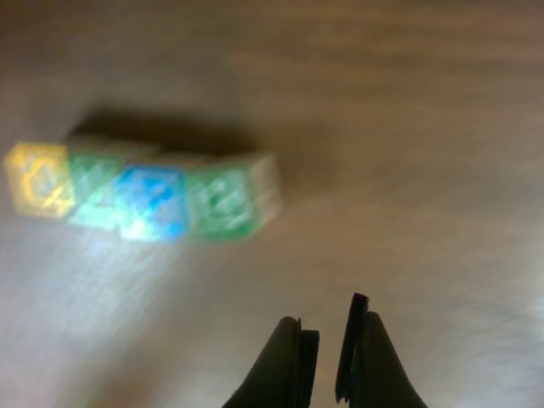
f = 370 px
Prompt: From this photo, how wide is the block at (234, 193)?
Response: 4.4 centimeters

